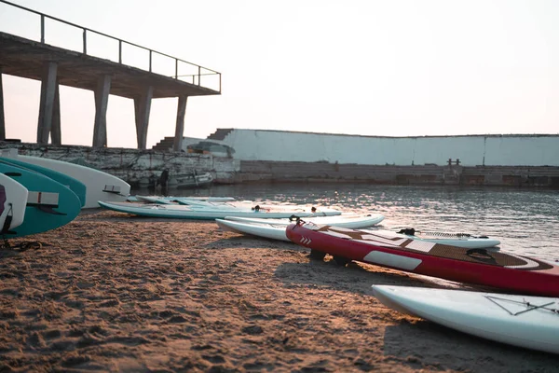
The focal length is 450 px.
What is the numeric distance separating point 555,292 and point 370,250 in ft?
6.64

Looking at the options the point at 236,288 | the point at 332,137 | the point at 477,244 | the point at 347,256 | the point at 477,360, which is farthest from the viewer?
the point at 332,137

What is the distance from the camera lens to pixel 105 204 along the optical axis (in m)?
11.2

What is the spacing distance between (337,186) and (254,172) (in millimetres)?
6679

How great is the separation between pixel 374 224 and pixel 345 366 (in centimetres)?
834

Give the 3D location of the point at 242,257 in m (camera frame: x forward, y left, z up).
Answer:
(6.34, 0.52, -1.01)

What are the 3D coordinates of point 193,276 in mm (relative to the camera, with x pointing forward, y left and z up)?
(5094, 979, -1022)

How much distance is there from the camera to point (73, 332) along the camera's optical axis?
3297 mm

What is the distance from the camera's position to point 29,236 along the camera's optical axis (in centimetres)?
721

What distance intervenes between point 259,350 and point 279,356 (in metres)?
0.17

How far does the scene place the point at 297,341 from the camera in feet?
10.8

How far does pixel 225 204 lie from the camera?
1253 cm

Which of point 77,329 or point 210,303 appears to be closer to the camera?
point 77,329

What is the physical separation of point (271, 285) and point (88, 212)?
8534 mm

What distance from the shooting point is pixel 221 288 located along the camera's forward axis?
4648 mm

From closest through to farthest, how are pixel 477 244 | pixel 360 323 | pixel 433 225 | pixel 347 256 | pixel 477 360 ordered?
pixel 477 360, pixel 360 323, pixel 347 256, pixel 477 244, pixel 433 225

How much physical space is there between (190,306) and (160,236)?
418 cm

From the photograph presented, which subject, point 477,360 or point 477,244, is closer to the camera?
point 477,360

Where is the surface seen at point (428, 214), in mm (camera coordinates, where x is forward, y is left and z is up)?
(14695, -4872, -932)

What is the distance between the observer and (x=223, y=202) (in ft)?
43.3

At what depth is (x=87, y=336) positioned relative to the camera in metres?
3.24

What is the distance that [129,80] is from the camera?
2284 cm
